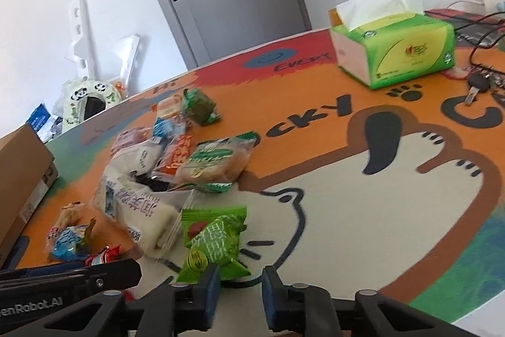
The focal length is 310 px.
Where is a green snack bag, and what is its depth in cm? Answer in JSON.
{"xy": [198, 107], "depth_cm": 34.6}
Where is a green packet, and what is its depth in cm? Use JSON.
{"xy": [214, 244], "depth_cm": 15.4}
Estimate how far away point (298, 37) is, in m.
0.565
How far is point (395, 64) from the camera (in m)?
0.281
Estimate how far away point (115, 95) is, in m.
1.609
